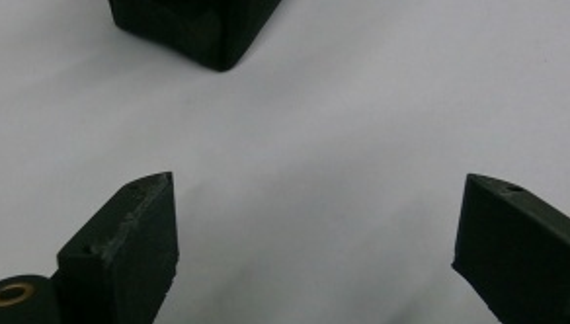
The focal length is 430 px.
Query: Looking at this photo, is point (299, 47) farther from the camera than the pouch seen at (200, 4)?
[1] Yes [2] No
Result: 1
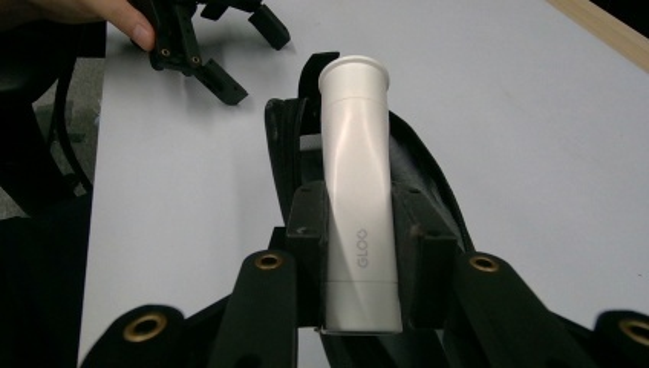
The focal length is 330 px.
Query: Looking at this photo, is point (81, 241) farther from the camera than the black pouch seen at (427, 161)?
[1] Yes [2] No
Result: 1
